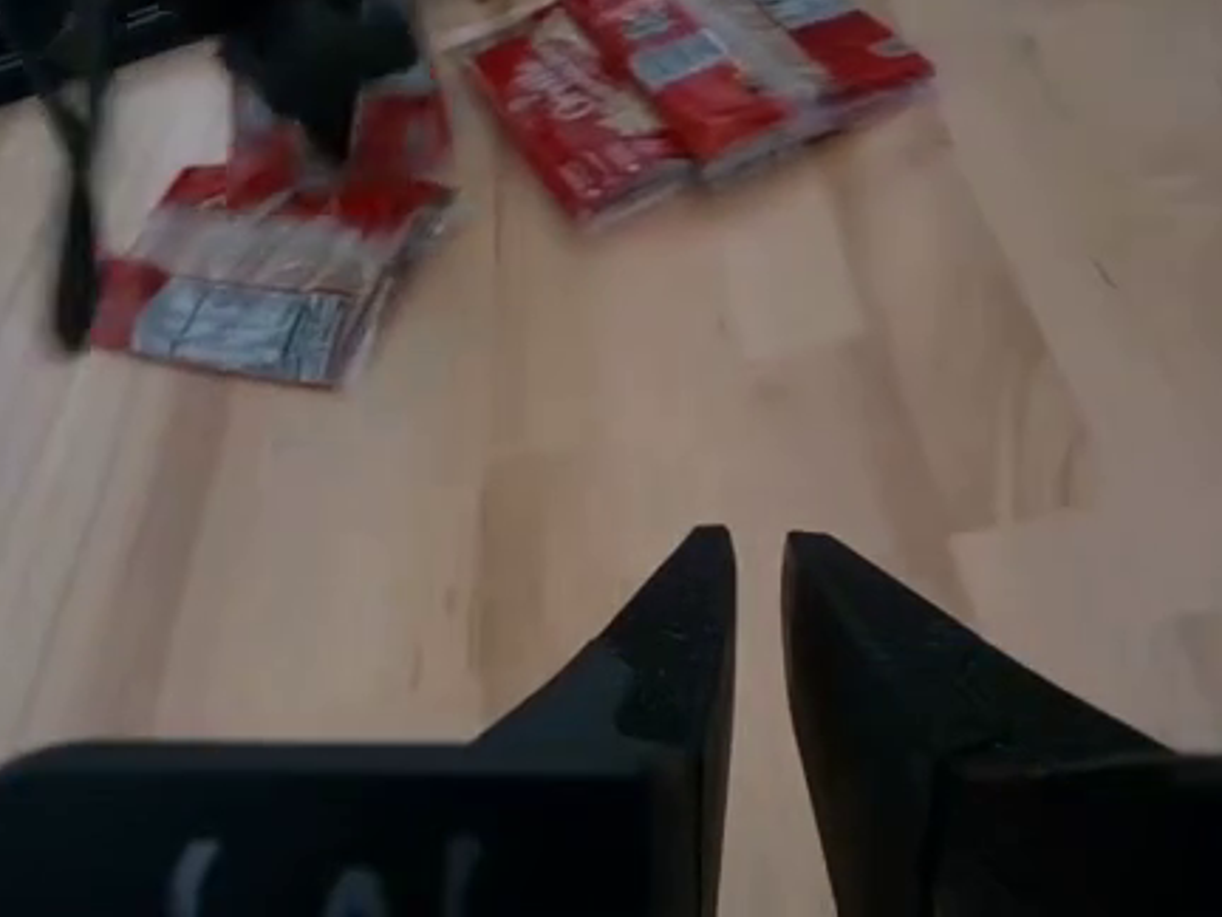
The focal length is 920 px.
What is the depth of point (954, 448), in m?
0.277
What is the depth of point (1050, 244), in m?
0.312
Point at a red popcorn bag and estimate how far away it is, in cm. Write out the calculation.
Pixel: (595, 140)
Endpoints: (520, 152), (623, 82)
Apparent size = √((623 − 520)² + (152 − 82)²) = 125 px
Physical size ≈ 5.3 cm
Distance = focal length × physical size / apparent size = 920 × 5.3 / 125 = 39.0 cm
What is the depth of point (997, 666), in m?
0.070
